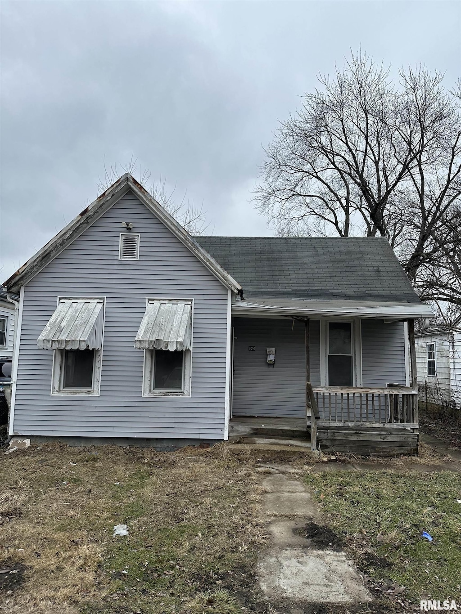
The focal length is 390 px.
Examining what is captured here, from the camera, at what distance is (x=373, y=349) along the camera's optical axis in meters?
9.25

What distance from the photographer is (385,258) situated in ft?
33.6

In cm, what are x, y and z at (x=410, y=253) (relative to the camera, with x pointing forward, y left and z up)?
(1762, -807, 238)

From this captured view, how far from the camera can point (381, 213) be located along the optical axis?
67.9 feet

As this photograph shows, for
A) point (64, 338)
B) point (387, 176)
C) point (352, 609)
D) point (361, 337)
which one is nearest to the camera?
point (352, 609)

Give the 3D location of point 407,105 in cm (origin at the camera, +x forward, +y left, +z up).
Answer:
(1803, -809, 921)

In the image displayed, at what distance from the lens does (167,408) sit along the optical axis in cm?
771

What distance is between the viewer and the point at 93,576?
3.40 m

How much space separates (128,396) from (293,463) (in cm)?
335

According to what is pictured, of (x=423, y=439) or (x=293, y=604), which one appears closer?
(x=293, y=604)

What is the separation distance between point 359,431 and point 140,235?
587 centimetres

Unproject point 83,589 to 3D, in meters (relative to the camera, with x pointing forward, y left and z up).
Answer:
(3.22, 1.20, -2.31)

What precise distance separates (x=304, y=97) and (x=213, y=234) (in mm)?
9179

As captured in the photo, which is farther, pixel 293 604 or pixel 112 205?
pixel 112 205

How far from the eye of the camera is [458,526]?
14.7ft

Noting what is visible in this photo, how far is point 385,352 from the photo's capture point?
9.25m

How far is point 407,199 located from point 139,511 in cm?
1878

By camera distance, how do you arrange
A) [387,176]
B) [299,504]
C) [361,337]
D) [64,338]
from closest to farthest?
[299,504], [64,338], [361,337], [387,176]

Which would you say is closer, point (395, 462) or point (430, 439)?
point (395, 462)

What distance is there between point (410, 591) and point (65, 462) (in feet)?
18.4

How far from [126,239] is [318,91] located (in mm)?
17088

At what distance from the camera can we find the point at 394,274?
9.57 m

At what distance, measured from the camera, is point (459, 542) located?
4125 mm
